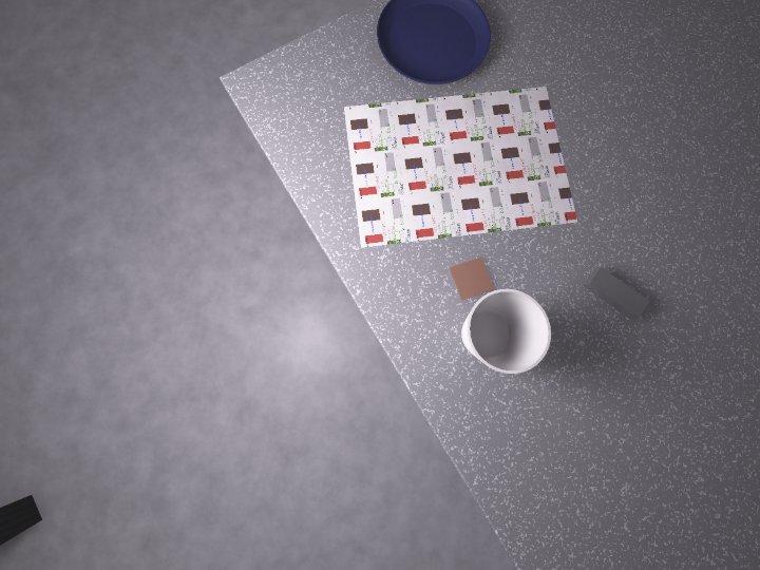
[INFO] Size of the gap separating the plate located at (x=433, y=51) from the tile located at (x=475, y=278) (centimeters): 25.2 cm
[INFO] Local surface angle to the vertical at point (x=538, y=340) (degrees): 10 degrees
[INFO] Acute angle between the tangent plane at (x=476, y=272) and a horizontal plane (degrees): 0 degrees
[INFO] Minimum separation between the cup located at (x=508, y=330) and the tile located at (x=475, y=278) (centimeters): 1.9 cm
